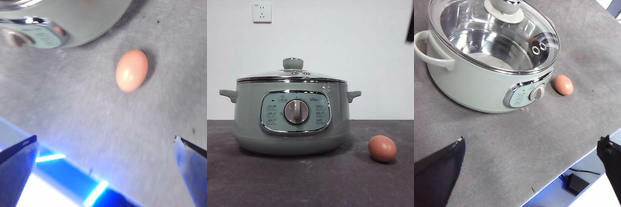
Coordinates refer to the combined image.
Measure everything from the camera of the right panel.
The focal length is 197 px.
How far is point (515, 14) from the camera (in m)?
0.337
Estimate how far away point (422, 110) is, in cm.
36.4
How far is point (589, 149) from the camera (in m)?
0.450
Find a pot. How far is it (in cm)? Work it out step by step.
Position in the image: (477, 74)
Edge pixels: (418, 56), (557, 56)
Apparent span = 557 - 418 = 139 px
Real span ≈ 23.0 cm
Distance from the camera = focal length × real span / apparent span = 197 × 23.0 / 139 = 32.6 cm
